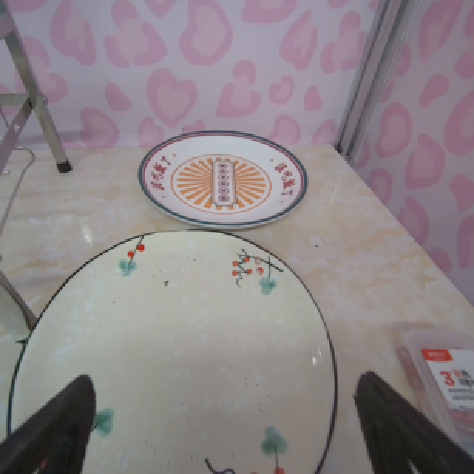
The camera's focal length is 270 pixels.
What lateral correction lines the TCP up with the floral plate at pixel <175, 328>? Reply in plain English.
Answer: Maybe 3.5 centimeters to the left.
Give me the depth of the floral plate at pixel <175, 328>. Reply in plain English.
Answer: The camera is 20.1 centimeters from the floral plate at pixel <175, 328>.
